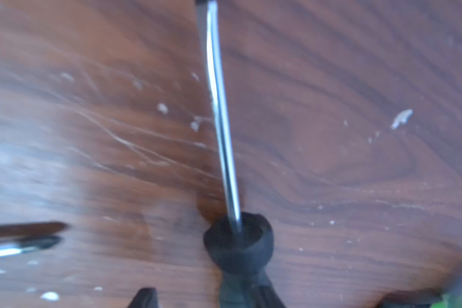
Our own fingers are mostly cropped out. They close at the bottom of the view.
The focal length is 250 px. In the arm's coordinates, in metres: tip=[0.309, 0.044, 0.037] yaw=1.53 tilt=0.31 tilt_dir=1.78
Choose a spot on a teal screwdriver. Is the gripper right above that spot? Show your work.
Teal screwdriver: at (237, 245)
Where the gripper would land: (182, 259)
Gap right in the picture ~ 0.018 m
Gap up in the picture ~ 0.017 m
Picture right, in the arm's axes = (cos(yaw), sin(yaw)) = (cos(1.53), sin(1.53)) = (0.041, 0.999)
Picture up, in the arm's axes = (-sin(yaw), cos(yaw)) = (-0.999, 0.041)
Move = gap right * picture right + gap up * picture up = 0.018 * (0.041, 0.999) + 0.017 * (-0.999, 0.041) = (-0.016, 0.019) m
Goal = tip + move = (0.309, 0.044) + (-0.016, 0.019) = (0.293, 0.063) m
Length of the move = sqrt((-0.016)**2 + 0.019**2) = 0.025 m
Lined up (within 0.02 m)? 0.025 >= 0.02, so no
